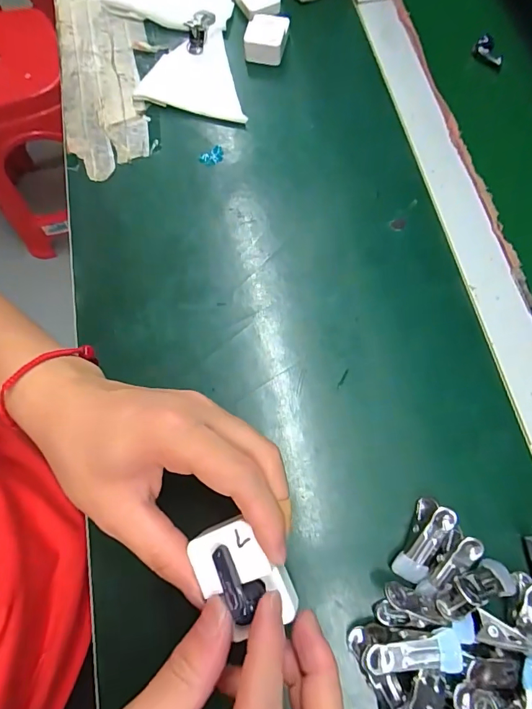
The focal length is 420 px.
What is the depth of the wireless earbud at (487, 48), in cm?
40.3
